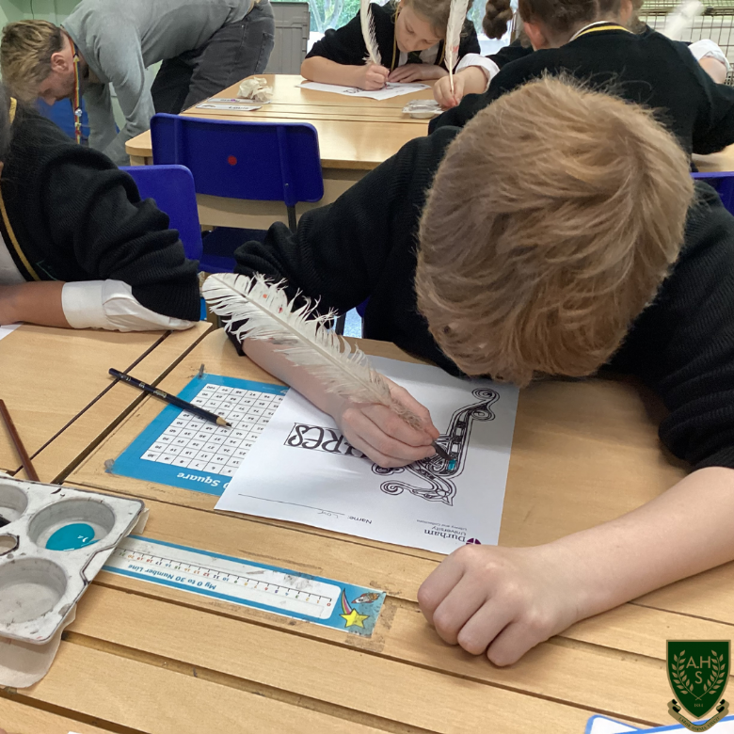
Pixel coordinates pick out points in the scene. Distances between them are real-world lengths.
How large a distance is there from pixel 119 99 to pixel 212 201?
151cm

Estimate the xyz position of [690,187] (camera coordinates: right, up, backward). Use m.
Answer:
(0.34, 0.19, -0.66)

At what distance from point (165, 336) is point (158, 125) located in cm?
114

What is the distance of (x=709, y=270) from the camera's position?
845mm

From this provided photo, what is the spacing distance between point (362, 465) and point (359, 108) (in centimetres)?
212

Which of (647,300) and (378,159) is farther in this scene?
(378,159)

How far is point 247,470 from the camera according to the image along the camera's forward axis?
79 cm

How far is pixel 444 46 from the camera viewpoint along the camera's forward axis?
117 inches

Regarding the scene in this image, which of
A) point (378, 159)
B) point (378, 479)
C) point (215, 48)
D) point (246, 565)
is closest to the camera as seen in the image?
point (246, 565)

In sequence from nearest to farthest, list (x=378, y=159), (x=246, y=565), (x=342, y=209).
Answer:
1. (x=246, y=565)
2. (x=342, y=209)
3. (x=378, y=159)

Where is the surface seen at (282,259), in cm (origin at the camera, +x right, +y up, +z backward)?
(-15, 19, -112)

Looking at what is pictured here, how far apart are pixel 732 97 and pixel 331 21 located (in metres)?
4.21

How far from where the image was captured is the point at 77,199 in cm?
111

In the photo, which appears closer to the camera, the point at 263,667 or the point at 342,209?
the point at 263,667

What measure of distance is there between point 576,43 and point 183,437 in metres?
1.42

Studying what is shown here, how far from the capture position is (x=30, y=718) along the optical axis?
0.52 meters

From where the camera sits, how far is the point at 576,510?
2.40ft

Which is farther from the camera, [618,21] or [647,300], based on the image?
[618,21]

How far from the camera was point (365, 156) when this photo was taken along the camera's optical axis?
6.43 ft

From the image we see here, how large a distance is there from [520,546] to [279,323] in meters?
0.41

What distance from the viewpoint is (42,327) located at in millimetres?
1104

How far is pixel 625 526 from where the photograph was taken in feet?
2.23

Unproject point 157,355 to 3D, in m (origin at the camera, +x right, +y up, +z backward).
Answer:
(-0.35, 0.02, -1.04)
